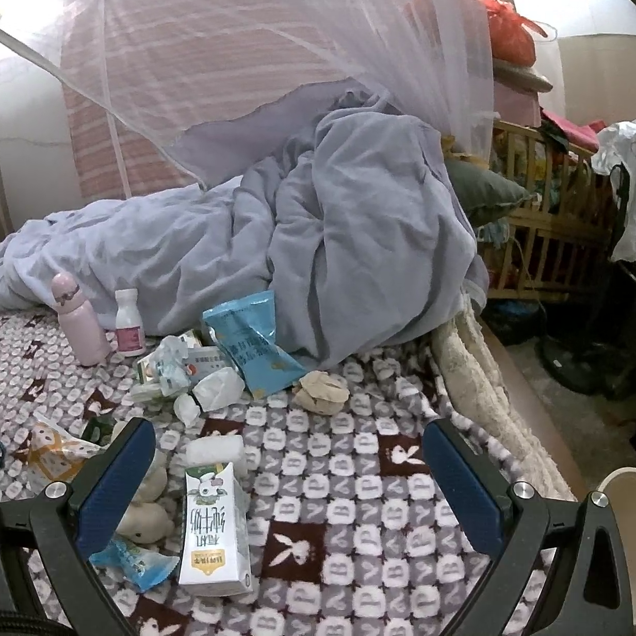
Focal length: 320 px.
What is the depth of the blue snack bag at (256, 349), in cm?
37.6
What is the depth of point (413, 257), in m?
0.326
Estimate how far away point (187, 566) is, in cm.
17.8
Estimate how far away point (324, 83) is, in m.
0.404
